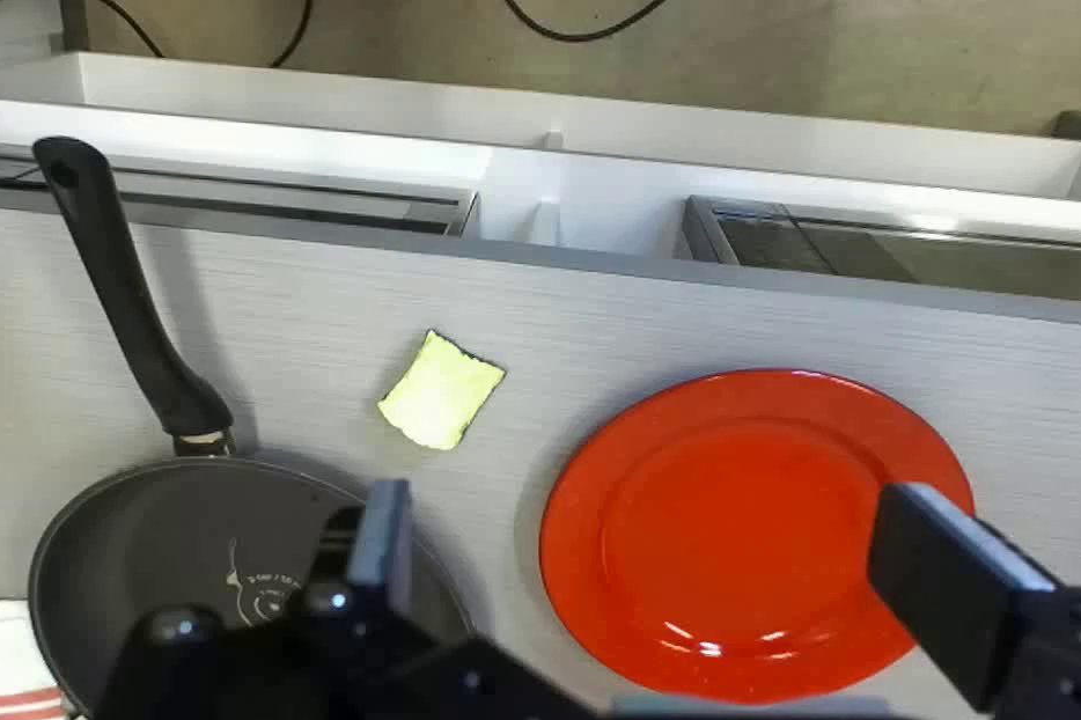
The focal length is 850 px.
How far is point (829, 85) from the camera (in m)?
1.31
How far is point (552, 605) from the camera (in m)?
0.57
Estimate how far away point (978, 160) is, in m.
1.13
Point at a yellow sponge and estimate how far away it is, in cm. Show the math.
Pixel: (442, 391)
Edges: (407, 437), (467, 351)
Span in pixels = √((467 - 407)² + (437 - 351)²) = 105 px
Physical span ≈ 6.7 cm
Depth = focal length · physical span / span in pixels = 850 · 6.7 / 105 = 54.2 cm
